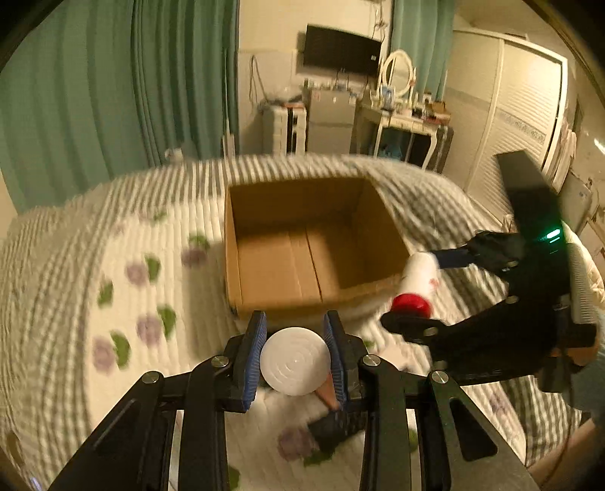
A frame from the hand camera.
Farther one, the spot at (337,118) or the spot at (126,221)?
(a) the spot at (126,221)
(b) the spot at (337,118)
Answer: b
which one closer to camera, the spot at (462,102) or the spot at (414,366)?
(a) the spot at (462,102)
(b) the spot at (414,366)
Answer: b
Need depth of the spot at (312,130) from the camera.
(a) 3.02 m
(b) 1.64 m
Answer: b
What's the z-distance of the spot at (174,97) from the camera?
(a) 2.68 m
(b) 1.47 m
(c) 0.81 m
Answer: b
In this picture, how far from the camera is the spot at (428,207)?
(a) 0.04 m
(b) 0.42 m
(c) 0.09 m
(d) 0.19 m
Answer: b
